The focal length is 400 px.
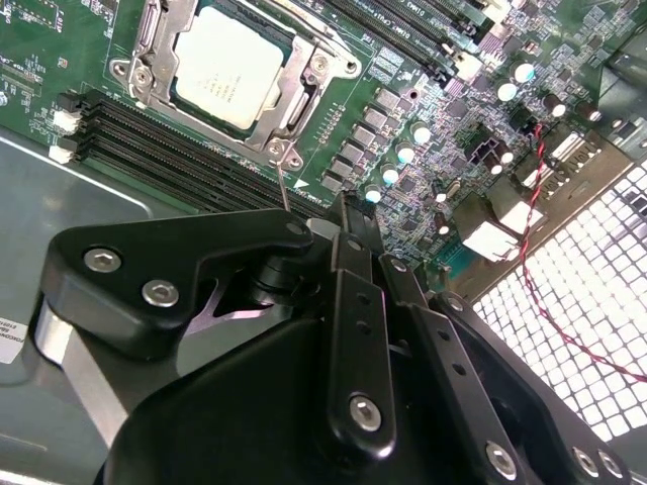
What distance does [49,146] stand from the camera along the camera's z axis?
0.217m

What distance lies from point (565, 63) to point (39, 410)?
24.8 cm

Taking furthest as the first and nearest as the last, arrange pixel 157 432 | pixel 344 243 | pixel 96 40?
pixel 96 40 > pixel 344 243 > pixel 157 432

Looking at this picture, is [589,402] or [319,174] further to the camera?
[319,174]

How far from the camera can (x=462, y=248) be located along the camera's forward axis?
0.231m

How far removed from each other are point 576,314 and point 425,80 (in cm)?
11.9

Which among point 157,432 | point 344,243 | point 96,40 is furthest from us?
point 96,40

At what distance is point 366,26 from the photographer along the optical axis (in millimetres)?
169

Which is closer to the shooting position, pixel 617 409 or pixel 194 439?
pixel 194 439

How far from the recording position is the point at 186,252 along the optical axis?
84 mm

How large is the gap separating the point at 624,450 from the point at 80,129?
0.254 metres

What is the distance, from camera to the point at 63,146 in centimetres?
19.3

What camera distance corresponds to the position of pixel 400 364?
0.091 metres

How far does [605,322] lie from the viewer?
0.480ft

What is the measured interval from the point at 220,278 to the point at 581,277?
0.485 feet

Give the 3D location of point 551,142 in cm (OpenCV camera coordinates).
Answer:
(10.8, -4.5, 18.7)

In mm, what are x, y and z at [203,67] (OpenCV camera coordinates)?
(-53, -77, 178)

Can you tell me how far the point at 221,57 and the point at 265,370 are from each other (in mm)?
149

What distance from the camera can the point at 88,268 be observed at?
2.74 inches

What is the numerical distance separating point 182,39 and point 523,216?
6.91 inches

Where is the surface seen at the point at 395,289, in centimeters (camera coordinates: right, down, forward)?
(2.1, 1.4, 11.3)

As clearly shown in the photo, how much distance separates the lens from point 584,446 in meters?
0.081

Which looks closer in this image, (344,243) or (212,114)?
(344,243)
